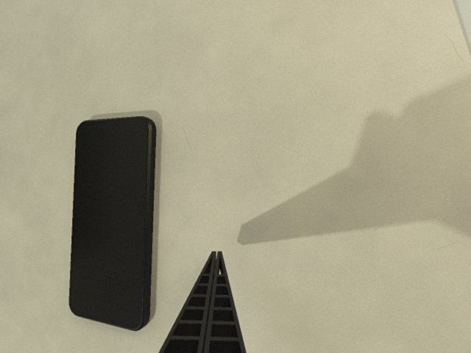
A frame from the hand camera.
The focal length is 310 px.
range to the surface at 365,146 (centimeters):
16
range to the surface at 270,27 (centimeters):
19
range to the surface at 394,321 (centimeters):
16
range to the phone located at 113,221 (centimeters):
22
